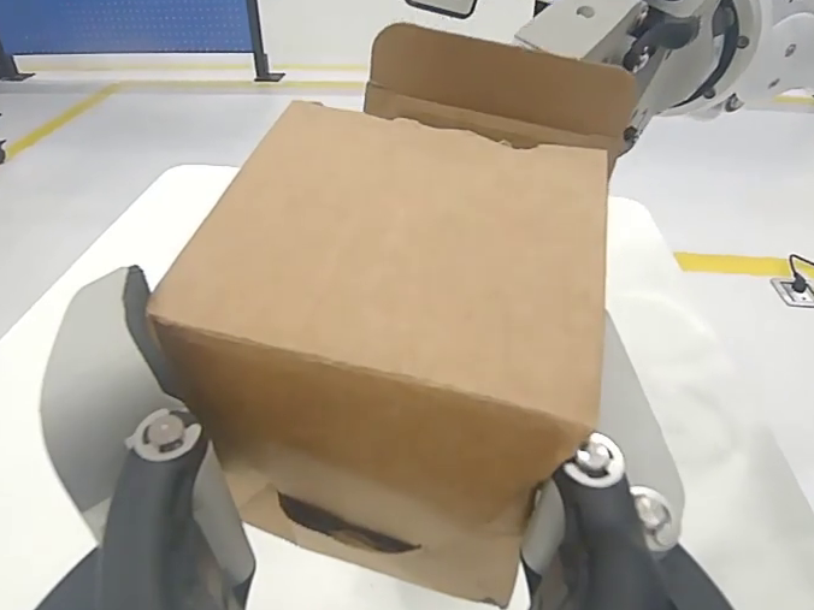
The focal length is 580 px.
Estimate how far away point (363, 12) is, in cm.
290.6
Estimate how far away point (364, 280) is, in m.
0.099
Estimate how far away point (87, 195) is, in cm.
206.4
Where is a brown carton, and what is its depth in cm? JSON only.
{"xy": [383, 319], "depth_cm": 9.4}
